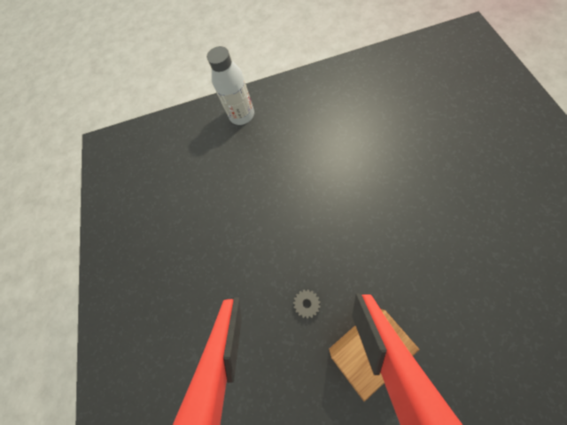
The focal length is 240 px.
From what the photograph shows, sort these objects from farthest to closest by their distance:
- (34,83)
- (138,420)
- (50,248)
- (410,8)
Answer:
(34,83) → (410,8) → (50,248) → (138,420)

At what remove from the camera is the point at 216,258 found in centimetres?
34.5

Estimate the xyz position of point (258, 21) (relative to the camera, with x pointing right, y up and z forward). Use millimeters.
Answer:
(-148, 1119, 1429)

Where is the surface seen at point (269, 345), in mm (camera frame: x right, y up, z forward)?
(-17, -165, 302)

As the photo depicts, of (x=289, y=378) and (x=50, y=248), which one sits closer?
(x=289, y=378)

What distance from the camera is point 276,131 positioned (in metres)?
0.402

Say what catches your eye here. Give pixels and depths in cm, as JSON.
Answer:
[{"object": "block", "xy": [358, 362], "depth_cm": 24.5}, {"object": "bottle", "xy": [229, 86], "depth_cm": 34.1}, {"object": "gear", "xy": [303, 309], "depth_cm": 30.2}]

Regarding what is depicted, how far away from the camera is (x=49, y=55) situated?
1559 mm

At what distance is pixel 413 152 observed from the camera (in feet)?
1.185

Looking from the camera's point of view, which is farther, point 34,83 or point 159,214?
point 34,83

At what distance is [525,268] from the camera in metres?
0.296

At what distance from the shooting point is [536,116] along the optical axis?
14.04 inches

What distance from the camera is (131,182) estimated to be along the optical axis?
15.87 inches

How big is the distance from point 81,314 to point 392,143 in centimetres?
51.3

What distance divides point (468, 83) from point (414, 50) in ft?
0.353

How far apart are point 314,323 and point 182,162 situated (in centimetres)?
31.8

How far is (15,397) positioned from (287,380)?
1.303 metres

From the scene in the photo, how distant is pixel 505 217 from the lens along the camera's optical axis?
1.041 feet
